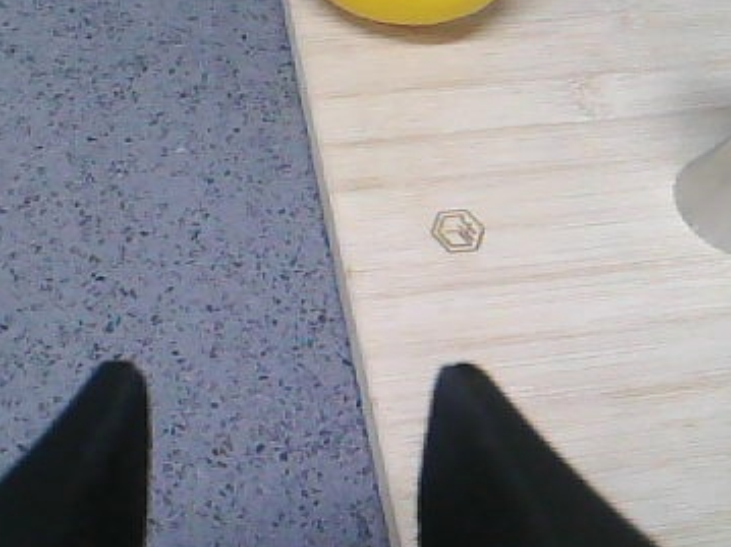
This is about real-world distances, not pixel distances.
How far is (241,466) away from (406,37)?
167mm

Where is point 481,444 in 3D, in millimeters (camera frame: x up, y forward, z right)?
(-16, 98, 11)

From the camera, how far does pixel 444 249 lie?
33.0 centimetres

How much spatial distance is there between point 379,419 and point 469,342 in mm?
38

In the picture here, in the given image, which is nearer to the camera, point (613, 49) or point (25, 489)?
point (25, 489)

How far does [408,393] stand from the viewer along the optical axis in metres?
0.305

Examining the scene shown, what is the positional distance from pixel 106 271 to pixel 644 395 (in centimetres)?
17.3

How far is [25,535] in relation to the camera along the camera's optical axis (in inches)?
3.10

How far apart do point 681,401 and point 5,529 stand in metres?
0.266

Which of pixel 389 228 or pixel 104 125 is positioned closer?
pixel 389 228

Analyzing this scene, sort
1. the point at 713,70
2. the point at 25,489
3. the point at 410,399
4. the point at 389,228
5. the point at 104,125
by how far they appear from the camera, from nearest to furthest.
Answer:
the point at 25,489, the point at 410,399, the point at 389,228, the point at 104,125, the point at 713,70

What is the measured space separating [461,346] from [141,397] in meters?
0.215

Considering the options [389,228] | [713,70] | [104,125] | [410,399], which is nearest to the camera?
[410,399]

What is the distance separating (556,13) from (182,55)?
146 mm

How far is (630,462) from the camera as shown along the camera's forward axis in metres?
0.305

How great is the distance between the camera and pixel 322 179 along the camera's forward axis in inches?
13.44

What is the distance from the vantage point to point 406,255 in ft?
1.074

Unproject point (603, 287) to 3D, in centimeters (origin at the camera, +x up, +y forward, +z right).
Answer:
(-0.4, 33.1, 7.6)

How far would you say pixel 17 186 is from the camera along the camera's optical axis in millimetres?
342

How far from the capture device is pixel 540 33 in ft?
1.249

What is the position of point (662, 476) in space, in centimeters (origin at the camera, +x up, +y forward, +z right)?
(-5.7, 30.5, 8.4)

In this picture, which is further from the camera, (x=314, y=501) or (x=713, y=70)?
(x=713, y=70)

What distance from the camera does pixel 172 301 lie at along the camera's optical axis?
32.9 centimetres
